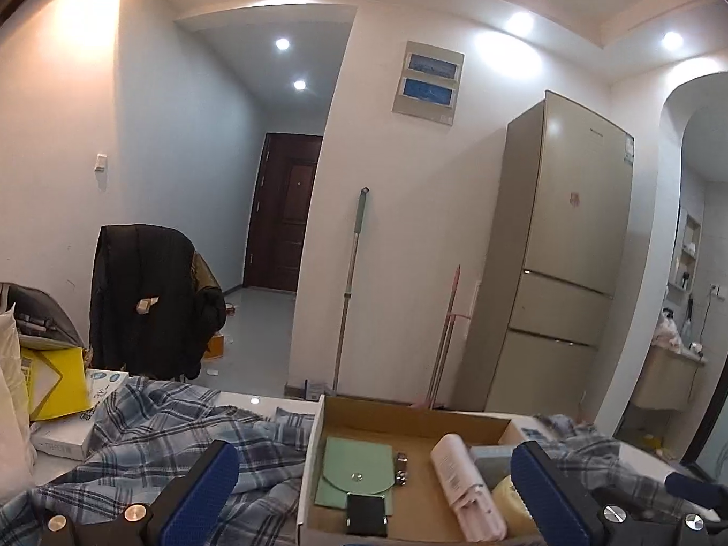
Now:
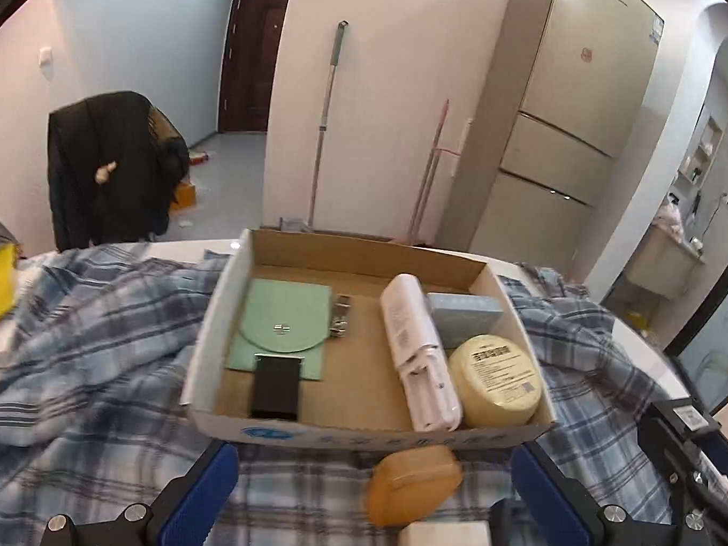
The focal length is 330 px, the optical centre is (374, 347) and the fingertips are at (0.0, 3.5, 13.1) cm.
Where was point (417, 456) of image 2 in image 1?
out of view
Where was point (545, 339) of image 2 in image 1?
[562, 471]
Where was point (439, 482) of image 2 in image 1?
out of view
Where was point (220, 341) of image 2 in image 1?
[311, 482]
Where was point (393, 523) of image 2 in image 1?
out of view
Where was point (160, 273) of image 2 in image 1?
[244, 421]
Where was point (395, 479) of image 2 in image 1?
out of view
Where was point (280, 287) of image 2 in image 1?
[351, 444]
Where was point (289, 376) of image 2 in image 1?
[375, 508]
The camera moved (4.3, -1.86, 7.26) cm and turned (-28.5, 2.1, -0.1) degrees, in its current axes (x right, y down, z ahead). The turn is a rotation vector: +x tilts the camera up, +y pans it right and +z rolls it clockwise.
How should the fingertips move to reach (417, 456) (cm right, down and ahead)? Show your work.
Match in image 1: out of view, so can't triangulate
Depth ≈ 14.8 cm
Right of the camera ≈ 2.0 cm
Down from the camera ≈ 5.1 cm
From the fingertips = (right, down, depth) − fingertips = (2.0, 5.1, 14.8) − (0.0, 3.5, 13.1) = (2.0, 1.6, 1.7) cm
Between the fingers? no
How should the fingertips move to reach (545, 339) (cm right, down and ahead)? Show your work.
Match in image 1: (562, 471)
Lens distortion: too large to triangulate
Depth ≈ 30.6 cm
Right of the camera ≈ 17.5 cm
Down from the camera ≈ -0.9 cm
From the fingertips = (right, down, depth) − fingertips = (17.5, -0.9, 30.6) − (0.0, 3.5, 13.1) = (17.5, -4.4, 17.5) cm
Between the fingers? no
